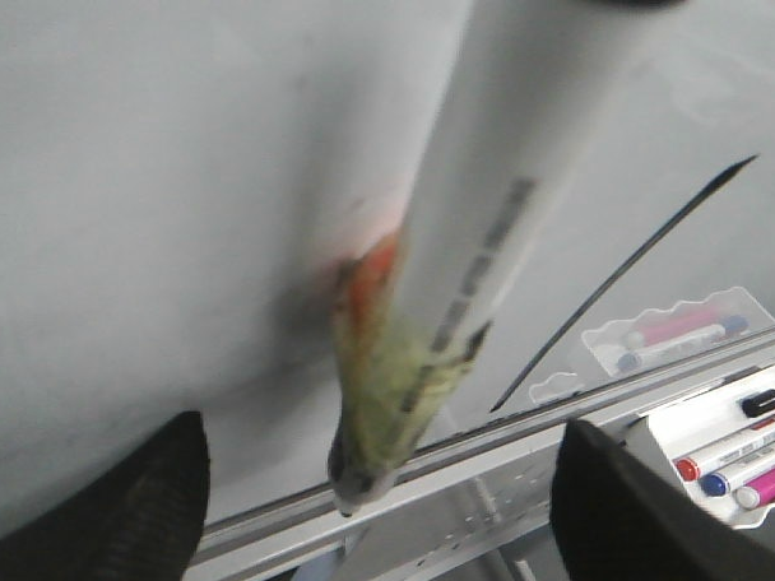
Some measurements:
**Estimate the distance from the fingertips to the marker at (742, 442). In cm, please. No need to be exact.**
~43 centimetres

